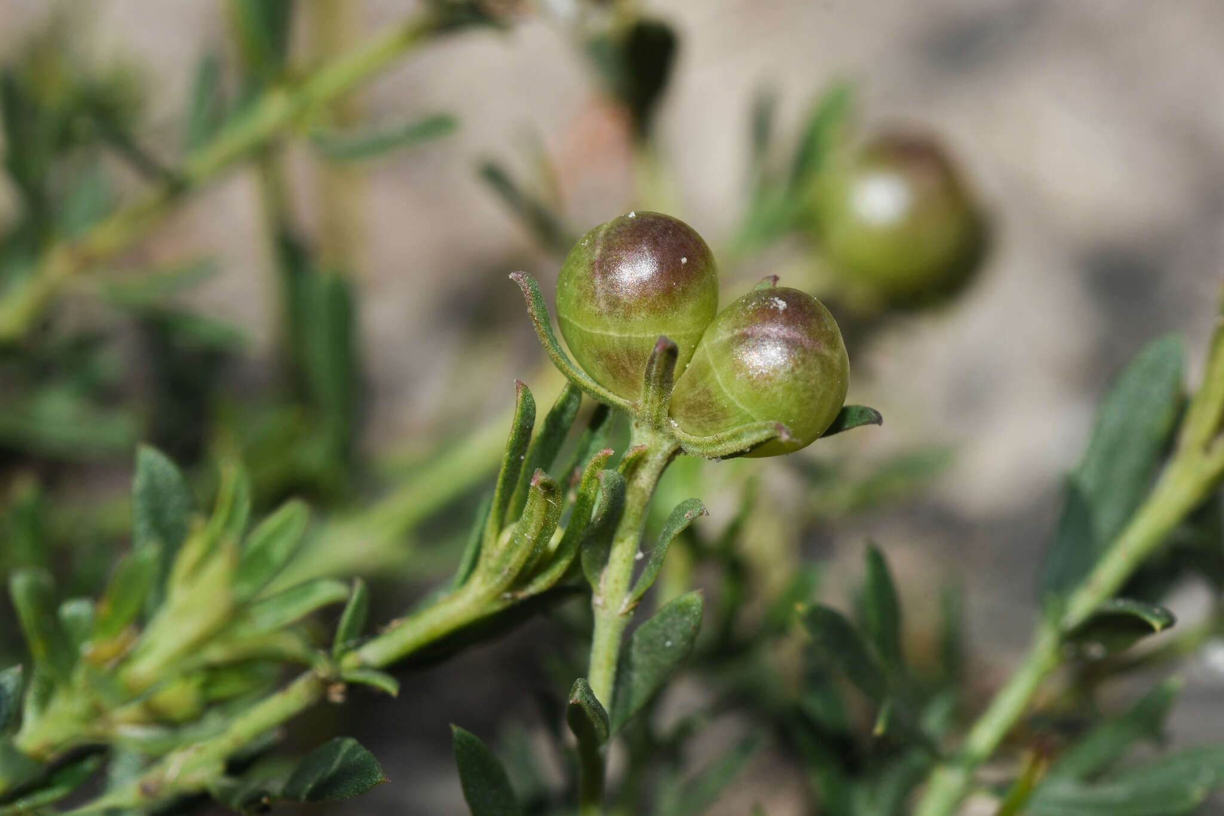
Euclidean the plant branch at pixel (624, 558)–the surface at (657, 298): 10 mm.
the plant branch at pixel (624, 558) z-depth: 61 mm.
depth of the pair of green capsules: 59 mm.
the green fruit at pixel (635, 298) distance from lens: 58 mm.
